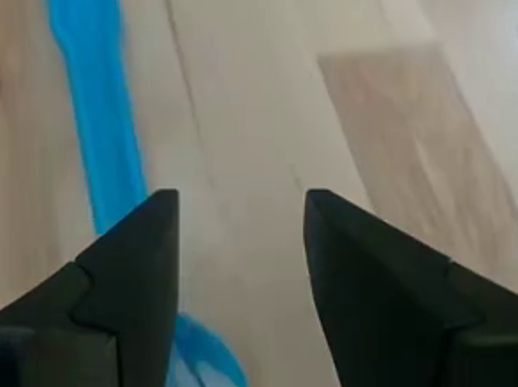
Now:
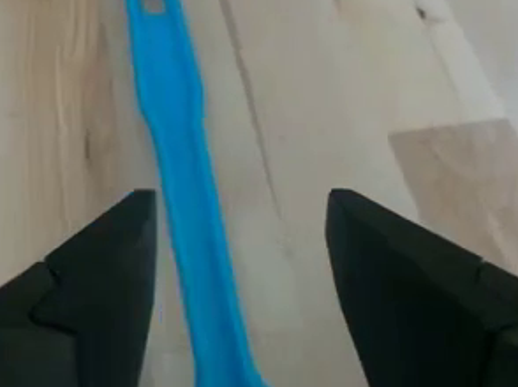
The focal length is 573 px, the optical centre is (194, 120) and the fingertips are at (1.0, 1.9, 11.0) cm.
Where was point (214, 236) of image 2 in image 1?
[128, 164]
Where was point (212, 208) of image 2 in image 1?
[128, 139]
